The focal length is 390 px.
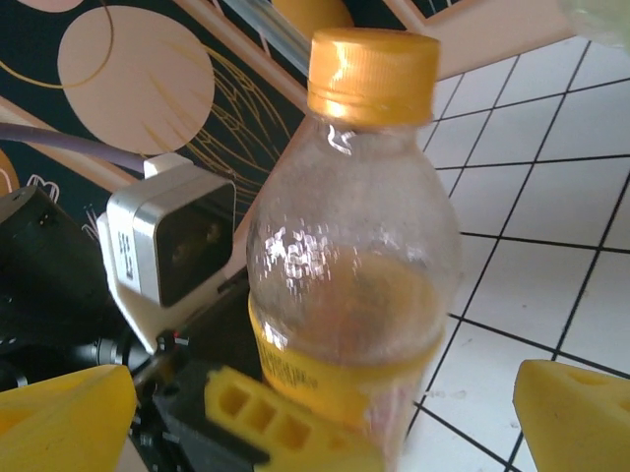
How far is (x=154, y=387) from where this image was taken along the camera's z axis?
15.1cm

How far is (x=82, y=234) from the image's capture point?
202 mm

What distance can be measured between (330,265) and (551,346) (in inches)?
12.36

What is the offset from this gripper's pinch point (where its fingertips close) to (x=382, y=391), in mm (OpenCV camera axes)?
(17, 9, 19)

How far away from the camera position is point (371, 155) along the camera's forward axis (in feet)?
0.306

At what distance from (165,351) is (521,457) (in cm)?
29.3

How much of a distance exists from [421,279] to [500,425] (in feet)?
0.985

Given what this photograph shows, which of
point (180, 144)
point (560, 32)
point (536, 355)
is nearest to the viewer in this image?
point (536, 355)

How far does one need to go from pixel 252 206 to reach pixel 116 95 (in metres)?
0.311

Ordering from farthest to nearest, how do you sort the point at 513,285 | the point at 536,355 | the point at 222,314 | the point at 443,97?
1. the point at 443,97
2. the point at 513,285
3. the point at 536,355
4. the point at 222,314

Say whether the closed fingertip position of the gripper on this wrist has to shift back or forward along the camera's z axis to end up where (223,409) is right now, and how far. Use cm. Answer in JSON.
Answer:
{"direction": "forward", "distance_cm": 3.4}

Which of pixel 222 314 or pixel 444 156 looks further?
pixel 444 156

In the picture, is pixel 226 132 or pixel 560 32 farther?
pixel 226 132

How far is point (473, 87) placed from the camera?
0.605 metres

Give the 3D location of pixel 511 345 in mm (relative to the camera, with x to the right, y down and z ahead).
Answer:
(181, 97, 355)

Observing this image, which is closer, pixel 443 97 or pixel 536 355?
pixel 536 355

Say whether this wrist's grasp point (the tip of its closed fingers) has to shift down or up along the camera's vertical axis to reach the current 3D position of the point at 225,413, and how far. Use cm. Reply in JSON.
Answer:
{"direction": "down", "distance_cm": 2.2}

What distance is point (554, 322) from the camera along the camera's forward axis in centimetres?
33.6

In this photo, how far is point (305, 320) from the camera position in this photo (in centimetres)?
10.8

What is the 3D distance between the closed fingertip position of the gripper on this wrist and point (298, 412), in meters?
0.040

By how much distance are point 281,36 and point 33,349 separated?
737 millimetres

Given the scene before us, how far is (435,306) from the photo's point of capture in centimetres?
10.3

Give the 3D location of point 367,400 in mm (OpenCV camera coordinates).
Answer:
(16, 47, 114)

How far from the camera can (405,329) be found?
104 millimetres

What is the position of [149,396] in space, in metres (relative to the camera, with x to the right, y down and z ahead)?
(-0.064, 0.061, 0.149)

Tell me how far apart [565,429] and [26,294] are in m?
0.205

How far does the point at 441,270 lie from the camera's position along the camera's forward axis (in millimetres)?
101
